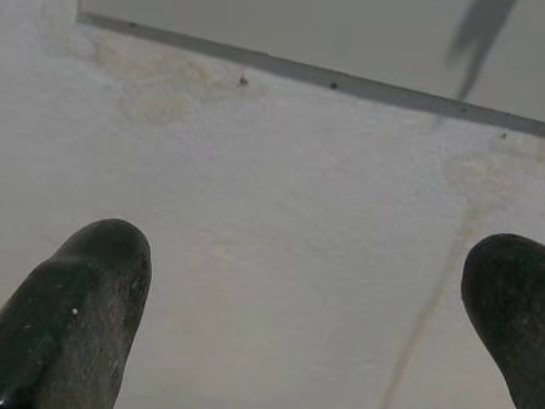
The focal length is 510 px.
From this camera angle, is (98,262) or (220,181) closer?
(98,262)

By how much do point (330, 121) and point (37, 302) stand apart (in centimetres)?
26.6

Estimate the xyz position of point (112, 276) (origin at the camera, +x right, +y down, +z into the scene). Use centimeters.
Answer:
(-2.5, 1.1, 7.8)

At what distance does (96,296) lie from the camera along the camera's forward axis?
2.83 inches

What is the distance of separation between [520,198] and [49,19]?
0.320 meters

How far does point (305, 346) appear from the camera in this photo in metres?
0.402

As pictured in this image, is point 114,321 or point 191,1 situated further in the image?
point 191,1

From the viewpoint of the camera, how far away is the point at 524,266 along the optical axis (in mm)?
86

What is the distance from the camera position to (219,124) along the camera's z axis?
0.310 metres

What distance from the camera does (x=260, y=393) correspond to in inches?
16.55

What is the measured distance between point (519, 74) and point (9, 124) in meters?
0.307

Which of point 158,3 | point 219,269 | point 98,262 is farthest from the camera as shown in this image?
point 219,269

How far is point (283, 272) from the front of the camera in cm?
36.7

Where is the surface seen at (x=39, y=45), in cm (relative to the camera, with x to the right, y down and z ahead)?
(-12.8, -8.7, 28.0)

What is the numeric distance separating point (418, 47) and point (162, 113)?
155 millimetres

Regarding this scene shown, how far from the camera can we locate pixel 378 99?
313 millimetres

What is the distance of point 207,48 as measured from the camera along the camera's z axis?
28.9 centimetres

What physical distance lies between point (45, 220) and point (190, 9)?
163 mm

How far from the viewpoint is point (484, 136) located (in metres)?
0.331

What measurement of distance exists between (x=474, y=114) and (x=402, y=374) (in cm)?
22.6

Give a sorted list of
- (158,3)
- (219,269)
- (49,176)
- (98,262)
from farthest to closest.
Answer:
(219,269)
(49,176)
(158,3)
(98,262)

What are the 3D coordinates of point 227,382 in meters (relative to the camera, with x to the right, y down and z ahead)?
(-0.036, 0.143, 0.411)

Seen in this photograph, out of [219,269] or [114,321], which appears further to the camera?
[219,269]
